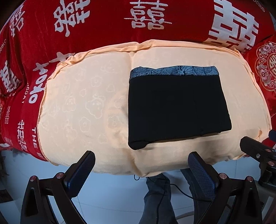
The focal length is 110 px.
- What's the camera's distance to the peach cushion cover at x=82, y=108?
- Depth: 35.6 centimetres.
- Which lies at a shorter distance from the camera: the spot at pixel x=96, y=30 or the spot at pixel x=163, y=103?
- Looks like the spot at pixel x=163, y=103.
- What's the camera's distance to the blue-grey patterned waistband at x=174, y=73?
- Looks like 27.6 centimetres.
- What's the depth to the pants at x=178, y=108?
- 24.9 centimetres, roughly.
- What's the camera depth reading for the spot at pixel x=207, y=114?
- 23.5 centimetres from the camera.
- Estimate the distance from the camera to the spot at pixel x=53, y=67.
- The camera is 47.7 centimetres from the spot at pixel x=53, y=67.
